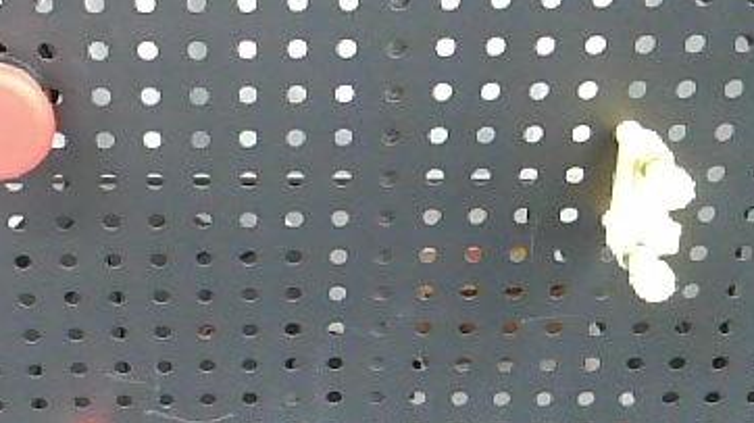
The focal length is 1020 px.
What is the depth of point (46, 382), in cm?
38.3
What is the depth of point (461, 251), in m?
0.360
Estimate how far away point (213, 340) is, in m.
0.376
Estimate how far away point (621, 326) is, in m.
0.378
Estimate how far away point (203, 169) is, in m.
0.344
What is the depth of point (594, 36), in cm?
32.6
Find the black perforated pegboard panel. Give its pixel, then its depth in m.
(96, 161), 0.342 m
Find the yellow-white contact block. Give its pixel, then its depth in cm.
(650, 186), 30.9 cm
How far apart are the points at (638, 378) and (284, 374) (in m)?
0.134
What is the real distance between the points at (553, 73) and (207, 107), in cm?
11.2
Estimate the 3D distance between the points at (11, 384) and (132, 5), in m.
0.156
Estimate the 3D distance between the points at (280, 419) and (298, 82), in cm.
14.0
